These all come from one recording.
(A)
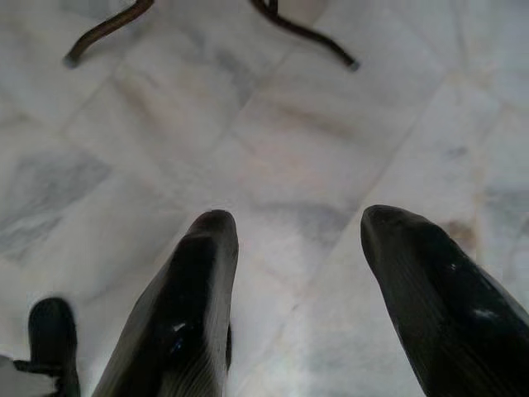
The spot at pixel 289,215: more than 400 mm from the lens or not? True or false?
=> true
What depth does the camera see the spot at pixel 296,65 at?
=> Somewhere near 806 mm.
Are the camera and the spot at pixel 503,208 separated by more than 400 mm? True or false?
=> true
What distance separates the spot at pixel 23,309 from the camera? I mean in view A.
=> Maybe 605 mm.
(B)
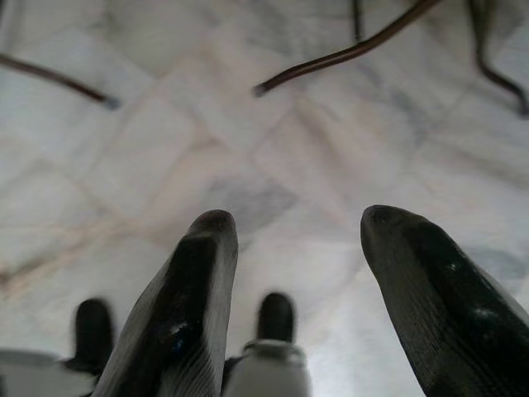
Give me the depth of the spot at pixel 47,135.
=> 773 mm or so.
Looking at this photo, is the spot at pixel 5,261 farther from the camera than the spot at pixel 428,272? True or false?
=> true
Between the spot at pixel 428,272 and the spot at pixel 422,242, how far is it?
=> Roughly 8 mm.
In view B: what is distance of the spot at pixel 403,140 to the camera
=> The spot at pixel 403,140 sits about 790 mm away.
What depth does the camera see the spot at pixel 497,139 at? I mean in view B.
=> Roughly 819 mm from the viewpoint.
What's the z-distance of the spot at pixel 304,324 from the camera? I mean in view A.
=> Somewhere near 636 mm.
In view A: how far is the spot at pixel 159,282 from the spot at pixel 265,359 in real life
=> Close to 621 mm.
